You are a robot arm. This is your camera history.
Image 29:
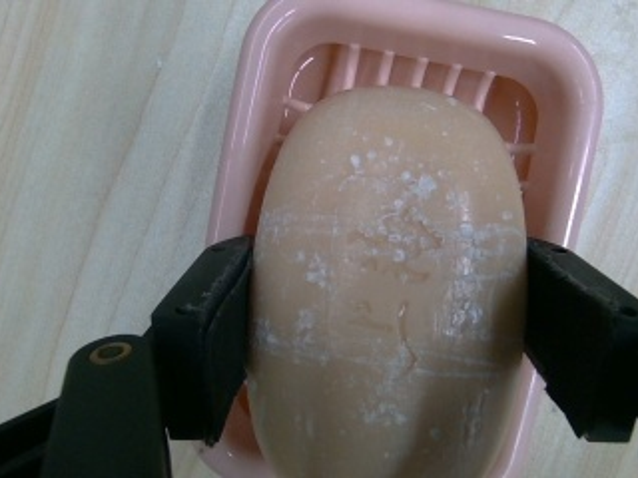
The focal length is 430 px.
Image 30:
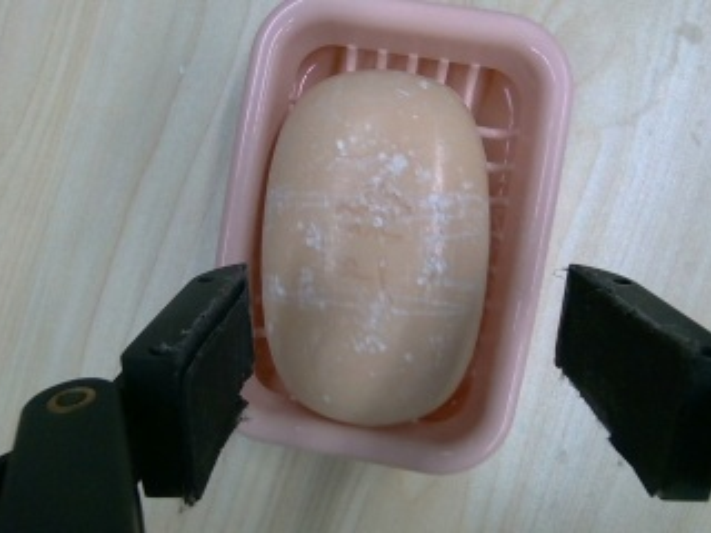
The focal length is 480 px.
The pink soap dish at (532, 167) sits 0.124 m from the camera.
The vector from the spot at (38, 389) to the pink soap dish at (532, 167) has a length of 0.176 m.
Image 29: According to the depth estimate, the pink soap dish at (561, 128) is 0.098 m from the camera.
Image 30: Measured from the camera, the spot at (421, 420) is 0.133 m away.
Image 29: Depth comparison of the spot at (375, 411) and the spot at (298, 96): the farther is the spot at (298, 96).
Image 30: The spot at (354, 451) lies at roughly 0.129 m from the camera.
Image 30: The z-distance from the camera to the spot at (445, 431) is 0.130 m.
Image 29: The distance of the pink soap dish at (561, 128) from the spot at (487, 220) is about 0.040 m.
